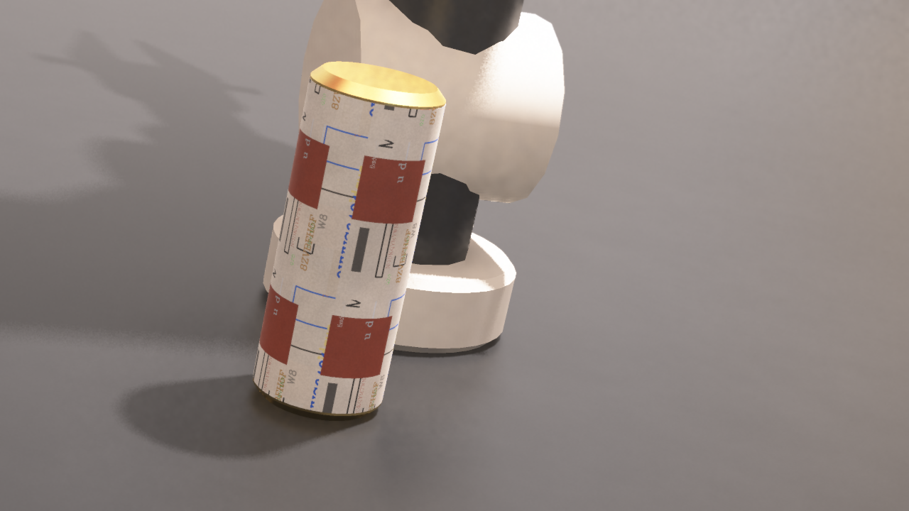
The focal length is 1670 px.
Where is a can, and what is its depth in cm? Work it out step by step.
Position in the image: (347, 239)
Opposite edges: (307, 416), (382, 67)
Size in pixels = sqrt((382 - 307)^2 + (416 - 67)^2) = 357 px
Actual size ≈ 13.9 cm
Distance = focal length * actual size / size in pixels = 1670 * 13.9 / 357 = 65.0 cm
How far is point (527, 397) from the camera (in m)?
0.725
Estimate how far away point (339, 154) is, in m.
0.620
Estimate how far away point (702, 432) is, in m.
0.730
